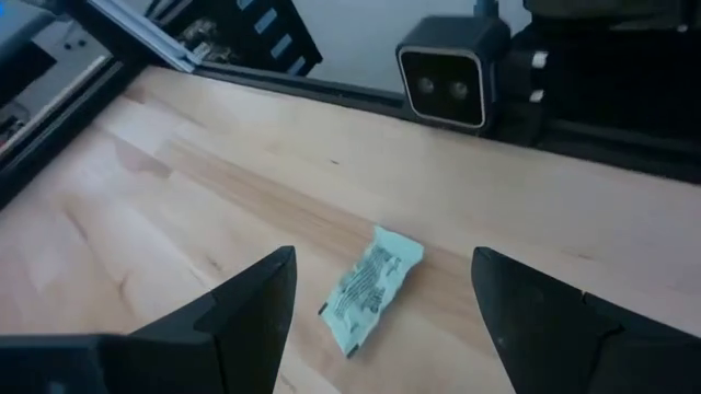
* **alignment offset from the tool axis to the pale green sachet seen at (364, 293):** 6 mm to the left and 40 mm down
* **the pale green sachet seen at (364, 293) camera distance:** 161 mm
